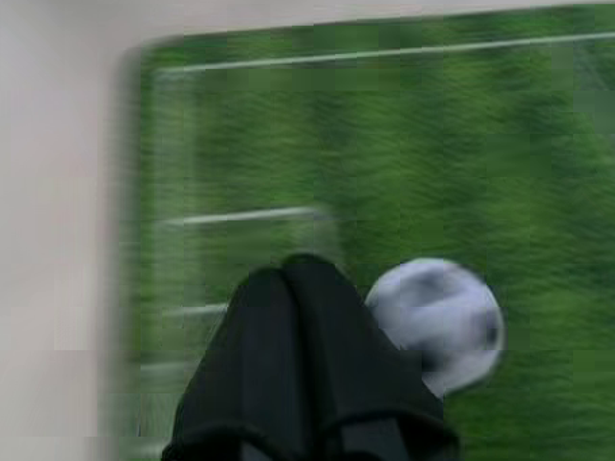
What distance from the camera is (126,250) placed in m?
0.118

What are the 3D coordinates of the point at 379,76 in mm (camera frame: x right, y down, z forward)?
(19, -42, 150)

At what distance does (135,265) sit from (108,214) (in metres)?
0.016

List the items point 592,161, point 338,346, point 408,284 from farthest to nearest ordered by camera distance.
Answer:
point 592,161 → point 408,284 → point 338,346

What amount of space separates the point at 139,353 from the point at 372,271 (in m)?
0.053

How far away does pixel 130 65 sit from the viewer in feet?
0.490

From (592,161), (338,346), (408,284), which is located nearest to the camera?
(338,346)

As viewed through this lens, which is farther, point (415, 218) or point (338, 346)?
point (415, 218)

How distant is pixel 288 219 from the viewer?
125 mm

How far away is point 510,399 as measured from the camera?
108 millimetres

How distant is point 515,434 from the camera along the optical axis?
0.105m

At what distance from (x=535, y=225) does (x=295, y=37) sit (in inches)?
3.26

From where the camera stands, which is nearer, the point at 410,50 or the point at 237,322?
the point at 237,322

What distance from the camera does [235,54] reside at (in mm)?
151

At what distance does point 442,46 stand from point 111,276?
0.112 m

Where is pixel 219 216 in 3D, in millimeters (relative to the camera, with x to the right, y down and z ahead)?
(-21, -3, 124)

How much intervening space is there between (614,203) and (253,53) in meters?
0.101

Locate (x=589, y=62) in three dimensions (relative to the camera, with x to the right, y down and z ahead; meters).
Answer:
(0.079, -0.047, 0.157)

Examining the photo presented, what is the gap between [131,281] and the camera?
11.5 centimetres

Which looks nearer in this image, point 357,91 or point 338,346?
point 338,346

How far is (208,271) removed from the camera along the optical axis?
117mm

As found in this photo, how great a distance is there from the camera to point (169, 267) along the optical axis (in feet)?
0.382

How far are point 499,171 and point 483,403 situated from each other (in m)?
0.058
